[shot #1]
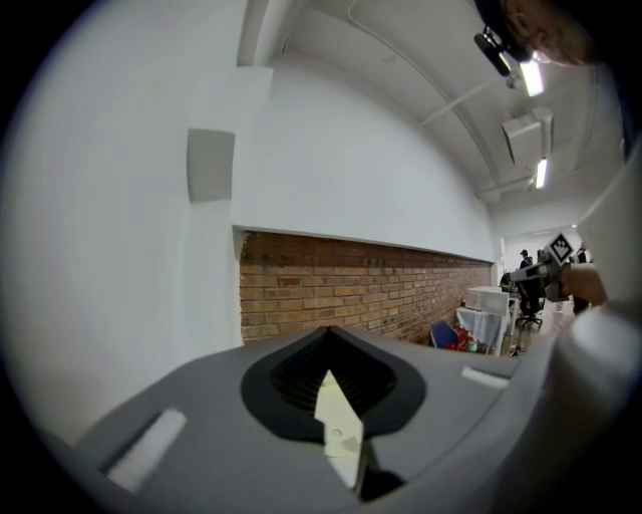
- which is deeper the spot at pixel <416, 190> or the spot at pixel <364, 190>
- The spot at pixel <416, 190>.
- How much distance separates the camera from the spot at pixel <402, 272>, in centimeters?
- 105.7 centimetres.
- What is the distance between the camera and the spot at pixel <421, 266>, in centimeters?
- 117.7 centimetres.
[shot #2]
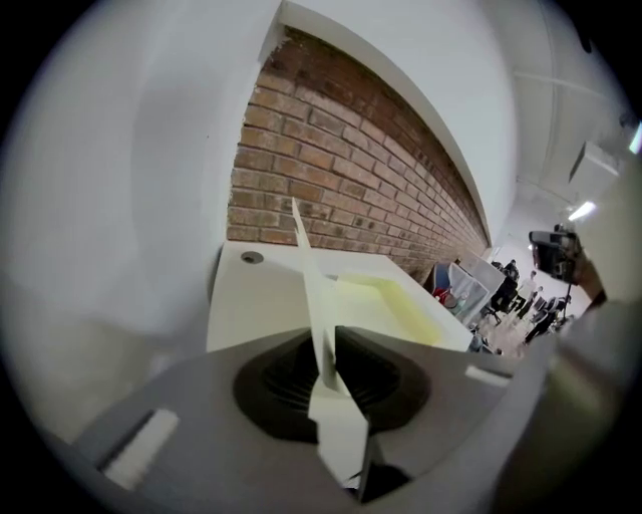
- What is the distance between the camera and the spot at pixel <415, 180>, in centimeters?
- 64.2 centimetres.
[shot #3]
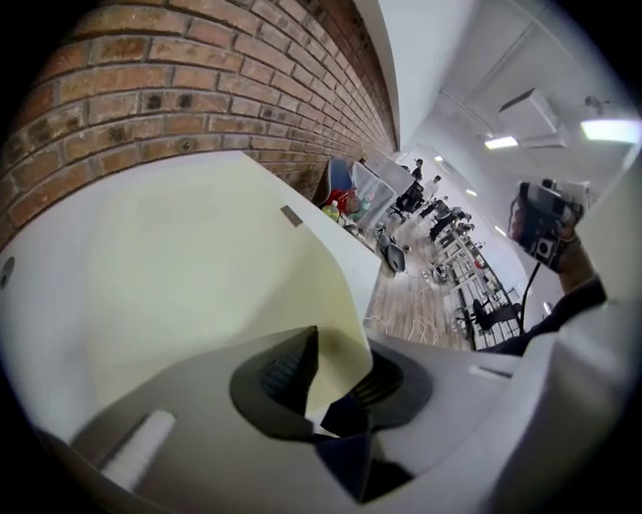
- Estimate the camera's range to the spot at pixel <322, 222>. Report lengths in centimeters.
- 38.0 centimetres.
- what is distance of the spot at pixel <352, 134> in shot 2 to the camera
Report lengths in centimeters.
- 42.3 centimetres.
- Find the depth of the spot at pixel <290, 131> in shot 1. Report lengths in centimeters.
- 60.7 centimetres.
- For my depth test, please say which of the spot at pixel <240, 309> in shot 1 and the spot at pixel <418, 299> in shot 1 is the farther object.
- The spot at pixel <418, 299> in shot 1.
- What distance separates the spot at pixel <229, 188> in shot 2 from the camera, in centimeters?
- 37.3 centimetres.
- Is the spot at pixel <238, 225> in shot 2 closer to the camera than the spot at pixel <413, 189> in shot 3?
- Yes.
